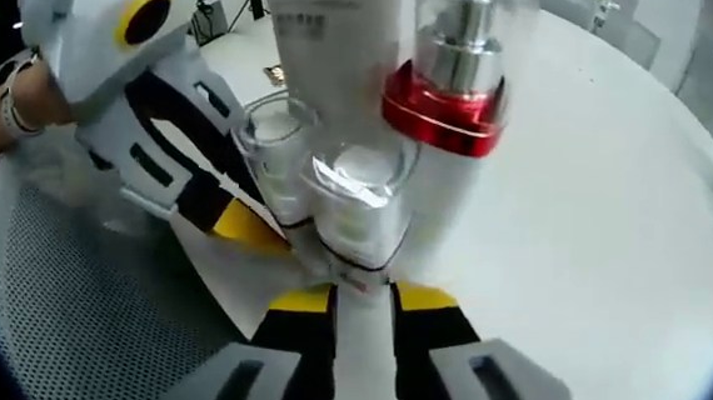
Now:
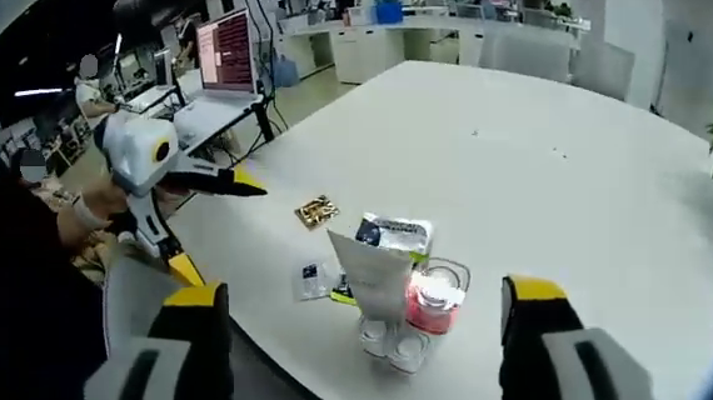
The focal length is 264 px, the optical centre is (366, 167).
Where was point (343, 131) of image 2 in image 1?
hidden
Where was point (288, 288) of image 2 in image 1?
hidden
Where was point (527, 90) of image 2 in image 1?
[551, 22]
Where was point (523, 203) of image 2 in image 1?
[549, 101]
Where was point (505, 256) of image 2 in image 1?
[531, 149]
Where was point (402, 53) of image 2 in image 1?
out of view
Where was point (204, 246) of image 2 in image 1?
hidden
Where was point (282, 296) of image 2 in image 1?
hidden
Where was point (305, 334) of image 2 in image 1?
hidden
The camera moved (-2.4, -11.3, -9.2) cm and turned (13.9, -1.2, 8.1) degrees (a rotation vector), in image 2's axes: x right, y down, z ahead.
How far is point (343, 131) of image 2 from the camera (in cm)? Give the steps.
Same point in image 1: hidden, so can't triangulate
Estimated depth ~ 66.8 cm
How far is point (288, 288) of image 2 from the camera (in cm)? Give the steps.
Same point in image 1: hidden, so can't triangulate
Estimated depth ~ 33.3 cm
